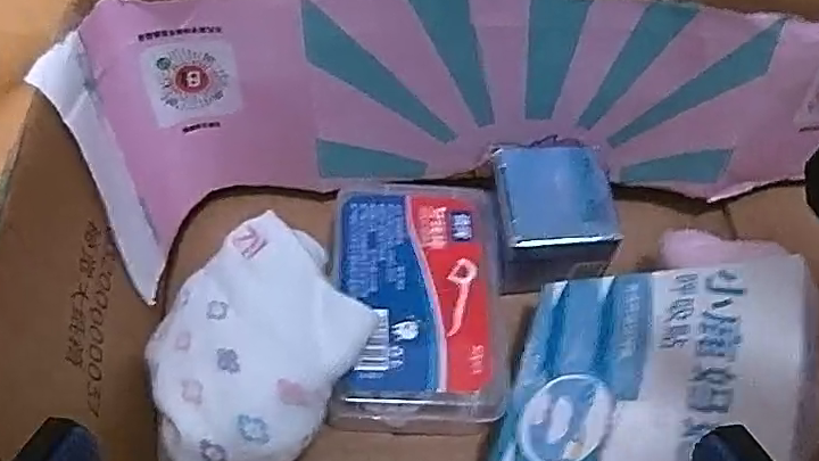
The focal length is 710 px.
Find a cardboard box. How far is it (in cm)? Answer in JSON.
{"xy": [21, 307], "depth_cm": 14.0}
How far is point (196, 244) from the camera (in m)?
0.24
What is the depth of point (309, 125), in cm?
22.8
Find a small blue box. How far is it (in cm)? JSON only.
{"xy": [556, 208], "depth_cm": 22.2}
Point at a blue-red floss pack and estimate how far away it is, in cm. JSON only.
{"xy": [421, 307], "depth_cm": 20.8}
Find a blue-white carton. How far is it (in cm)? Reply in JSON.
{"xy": [659, 381], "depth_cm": 17.4}
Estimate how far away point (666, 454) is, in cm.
16.1
